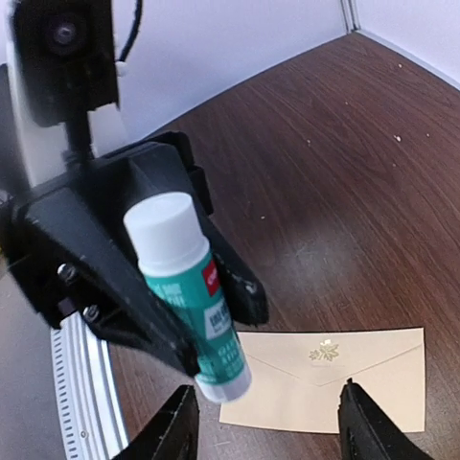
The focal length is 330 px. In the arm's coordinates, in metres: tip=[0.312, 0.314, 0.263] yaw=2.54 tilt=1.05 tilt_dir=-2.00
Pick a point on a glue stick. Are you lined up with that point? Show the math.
Glue stick: at (176, 264)
Where the gripper would land if it went straight down: (339, 415)
Offset right in the image: about -0.007 m
Offset up in the image: about 0.027 m
Image right, in the arm's axes = (cos(yaw), sin(yaw)) = (cos(2.54), sin(2.54)) = (-0.824, 0.566)
Image up, in the arm's axes = (-sin(yaw), cos(yaw)) = (-0.566, -0.824)
Move = offset right * image right + offset up * image up = -0.007 * (-0.824, 0.566) + 0.027 * (-0.566, -0.824) = (-0.010, -0.026) m
Target = tip + move = (0.312, 0.314) + (-0.010, -0.026) = (0.302, 0.288) m
Distance to move = sqrt((-0.010)^2 + (-0.026)^2) = 0.028 m
Lined up (within 0.02 m)? 0.028 >= 0.02, so no
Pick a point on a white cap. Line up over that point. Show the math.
White cap: at (170, 243)
Where the gripper would land if it went straight down: (339, 415)
Offset right in the image: about -0.007 m
Offset up in the image: about 0.029 m
Image right, in the arm's axes = (cos(yaw), sin(yaw)) = (cos(2.54), sin(2.54)) = (-0.824, 0.566)
Image up, in the arm's axes = (-sin(yaw), cos(yaw)) = (-0.566, -0.824)
Move = offset right * image right + offset up * image up = -0.007 * (-0.824, 0.566) + 0.029 * (-0.566, -0.824) = (-0.011, -0.028) m
Target = tip + move = (0.312, 0.314) + (-0.011, -0.028) = (0.301, 0.286) m
Distance to move = sqrt((-0.011)^2 + (-0.028)^2) = 0.030 m
Lined up before the move (within 0.02 m)? 0.030 >= 0.02, so no
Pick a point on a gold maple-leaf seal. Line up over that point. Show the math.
Gold maple-leaf seal: at (328, 352)
Where the gripper would land if it went straight down: (339, 415)
Offset right in the image: about -0.007 m
Offset up in the image: about 0.070 m
Image right, in the arm's axes = (cos(yaw), sin(yaw)) = (cos(2.54), sin(2.54)) = (-0.824, 0.566)
Image up, in the arm's axes = (-sin(yaw), cos(yaw)) = (-0.566, -0.824)
Move = offset right * image right + offset up * image up = -0.007 * (-0.824, 0.566) + 0.070 * (-0.566, -0.824) = (-0.034, -0.062) m
Target = tip + move = (0.312, 0.314) + (-0.034, -0.062) = (0.278, 0.252) m
Distance to move = sqrt((-0.034)^2 + (-0.062)^2) = 0.071 m
Lined up before the move (within 0.02 m)? 0.071 >= 0.02, so no
